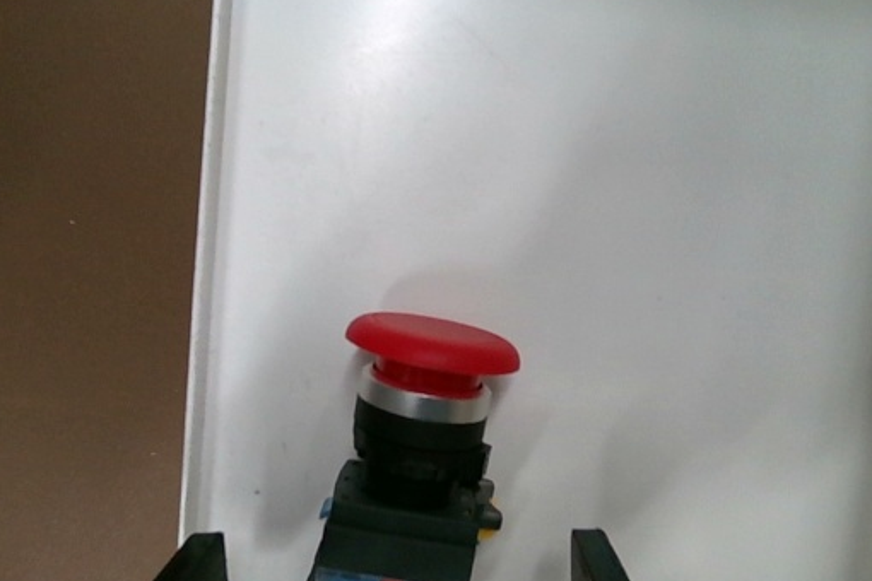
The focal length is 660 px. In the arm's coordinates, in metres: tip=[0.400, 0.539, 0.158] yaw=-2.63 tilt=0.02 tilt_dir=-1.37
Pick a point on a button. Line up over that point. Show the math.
Button: pixel (412, 494)
Spot straight below the gripper: (398, 549)
Gap right in the picture ~ 0.005 m
Gap up in the picture ~ 0.023 m
Picture right, in the arm's axes = (cos(yaw), sin(yaw)) = (cos(-2.63), sin(-2.63)) = (-0.872, -0.490)
Picture up, in the arm's axes = (-sin(yaw), cos(yaw)) = (0.490, -0.872)
Move = gap right * picture right + gap up * picture up = 0.005 * (-0.872, -0.490) + 0.023 * (0.490, -0.872) = (0.007, -0.023) m
New position = tip + move = (0.400, 0.539) + (0.007, -0.023) = (0.407, 0.516) m
Length of the move = sqrt(0.007**2 + (-0.023)**2) = 0.024 m
Lined up already (within 0.02 m)? 0.024 >= 0.02, so no
